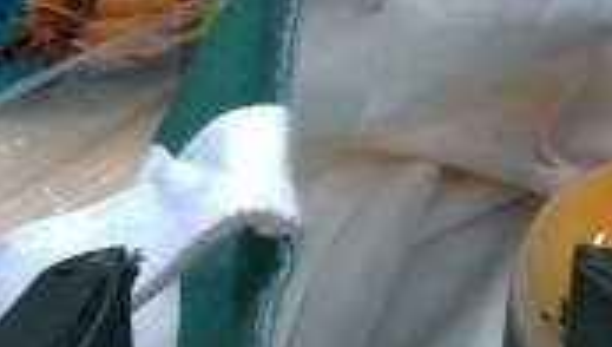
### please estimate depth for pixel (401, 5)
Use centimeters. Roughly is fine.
It's 25 cm away.

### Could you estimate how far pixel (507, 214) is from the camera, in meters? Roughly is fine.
The depth is 0.32 m.

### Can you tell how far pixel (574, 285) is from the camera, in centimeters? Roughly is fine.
I'd estimate 10 cm.

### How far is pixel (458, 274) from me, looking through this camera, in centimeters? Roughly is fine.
That's 30 cm.

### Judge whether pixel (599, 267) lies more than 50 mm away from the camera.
Yes.

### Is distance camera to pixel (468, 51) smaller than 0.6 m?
Yes.

